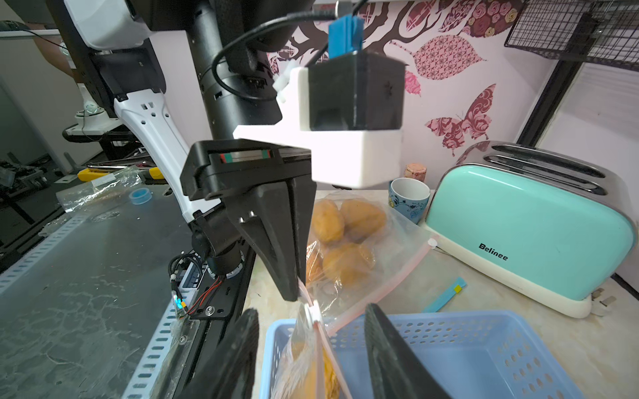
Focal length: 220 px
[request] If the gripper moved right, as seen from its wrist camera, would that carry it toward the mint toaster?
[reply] yes
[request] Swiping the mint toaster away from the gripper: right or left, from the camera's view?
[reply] right
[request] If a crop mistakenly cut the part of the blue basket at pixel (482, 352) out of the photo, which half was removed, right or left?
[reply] right
